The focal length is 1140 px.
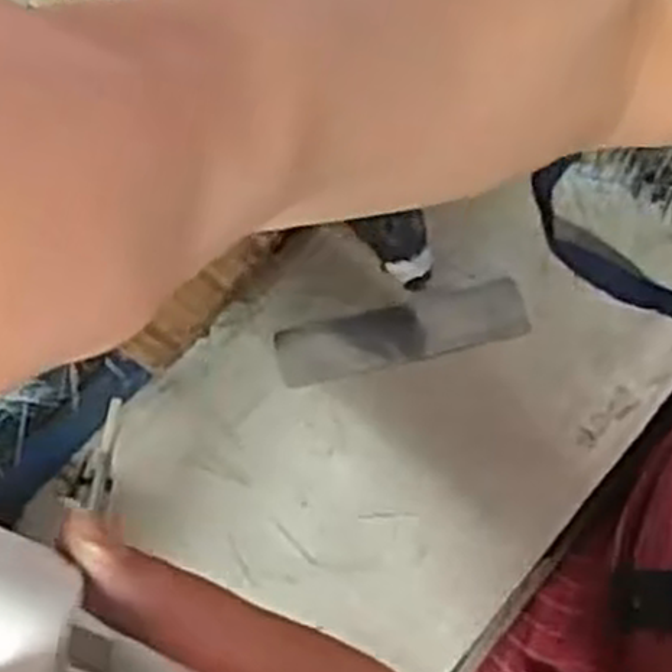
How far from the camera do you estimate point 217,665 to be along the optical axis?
0.836 feet

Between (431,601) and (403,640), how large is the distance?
0.019m

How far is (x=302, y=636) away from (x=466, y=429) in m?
0.238

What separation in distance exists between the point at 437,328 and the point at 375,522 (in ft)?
0.312

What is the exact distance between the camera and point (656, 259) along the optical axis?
1.729 feet

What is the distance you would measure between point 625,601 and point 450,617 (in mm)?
72

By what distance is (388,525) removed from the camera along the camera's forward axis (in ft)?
1.582

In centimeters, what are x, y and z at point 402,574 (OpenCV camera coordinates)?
(2.8, 9.9, 47.5)

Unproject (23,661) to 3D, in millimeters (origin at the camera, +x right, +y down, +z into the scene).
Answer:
(-61, 64, 229)

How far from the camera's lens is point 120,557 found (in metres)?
0.252

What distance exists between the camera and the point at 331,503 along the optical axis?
48.8 centimetres

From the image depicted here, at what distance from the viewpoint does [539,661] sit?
0.520 meters

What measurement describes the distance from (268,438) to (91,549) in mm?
255

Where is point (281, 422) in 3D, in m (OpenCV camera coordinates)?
(-0.024, 0.038, 0.504)

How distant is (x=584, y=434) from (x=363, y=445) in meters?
0.097

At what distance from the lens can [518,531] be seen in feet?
1.571

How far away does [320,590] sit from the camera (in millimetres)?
478

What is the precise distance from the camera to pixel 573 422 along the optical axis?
49.8 cm
